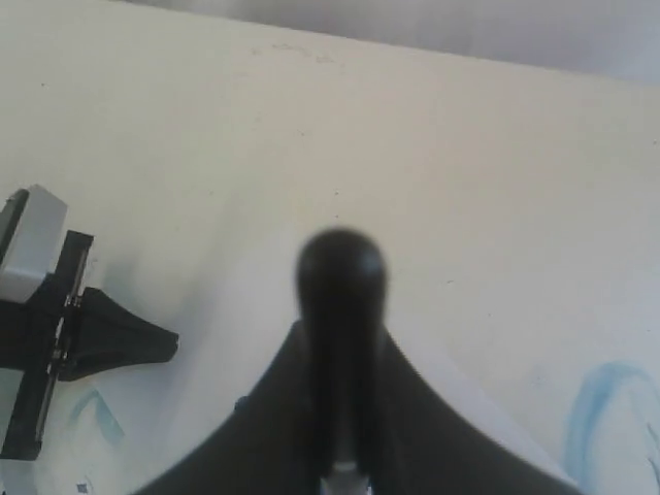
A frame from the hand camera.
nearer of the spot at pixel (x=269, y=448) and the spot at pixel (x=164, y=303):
spot at pixel (x=269, y=448)
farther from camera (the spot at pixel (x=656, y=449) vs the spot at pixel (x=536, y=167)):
spot at pixel (x=536, y=167)
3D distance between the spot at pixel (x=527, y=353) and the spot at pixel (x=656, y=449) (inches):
3.8
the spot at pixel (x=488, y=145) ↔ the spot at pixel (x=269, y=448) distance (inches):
17.2
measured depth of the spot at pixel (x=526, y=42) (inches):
22.8
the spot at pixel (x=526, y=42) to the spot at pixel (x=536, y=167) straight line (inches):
8.0
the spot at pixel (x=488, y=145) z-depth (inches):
18.4
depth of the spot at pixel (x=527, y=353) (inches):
14.8
